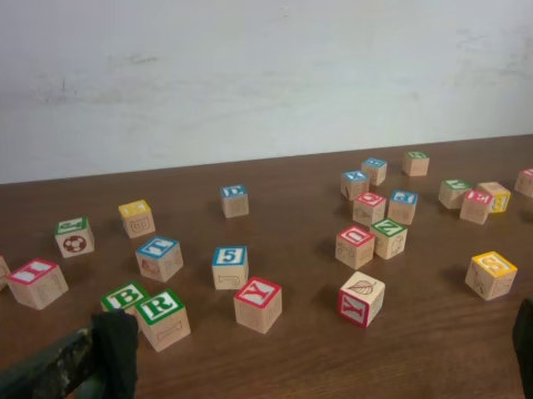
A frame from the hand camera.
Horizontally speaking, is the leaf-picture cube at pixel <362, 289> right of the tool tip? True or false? true
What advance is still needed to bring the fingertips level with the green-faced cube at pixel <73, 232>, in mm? 256
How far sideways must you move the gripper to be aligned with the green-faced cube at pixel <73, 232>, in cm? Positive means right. -25.7
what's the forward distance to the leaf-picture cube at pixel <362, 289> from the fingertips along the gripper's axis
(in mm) 176
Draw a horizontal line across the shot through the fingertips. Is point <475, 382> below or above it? below
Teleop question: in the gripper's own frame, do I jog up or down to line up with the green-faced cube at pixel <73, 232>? down
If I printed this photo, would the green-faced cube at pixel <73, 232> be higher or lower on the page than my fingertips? higher
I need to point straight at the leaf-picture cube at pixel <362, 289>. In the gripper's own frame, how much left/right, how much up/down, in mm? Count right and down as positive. (42, 136)
